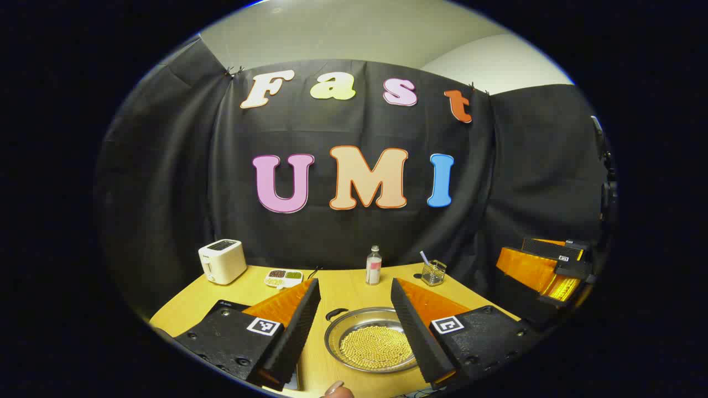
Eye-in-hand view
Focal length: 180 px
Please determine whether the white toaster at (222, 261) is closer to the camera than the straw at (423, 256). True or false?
true
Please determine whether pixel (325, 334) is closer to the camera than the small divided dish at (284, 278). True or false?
true
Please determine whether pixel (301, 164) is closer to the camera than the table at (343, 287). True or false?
false
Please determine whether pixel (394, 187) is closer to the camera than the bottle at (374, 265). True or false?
false
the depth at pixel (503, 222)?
27.5 inches
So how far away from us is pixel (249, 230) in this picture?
29.5 inches
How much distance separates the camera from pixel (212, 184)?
27.4 inches
